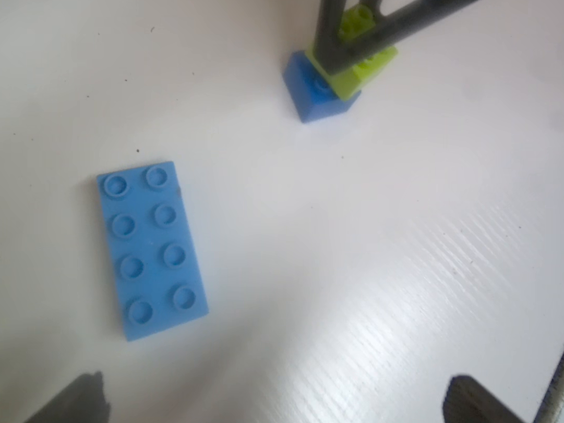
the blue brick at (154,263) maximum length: 62 mm.
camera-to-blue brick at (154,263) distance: 138 mm.
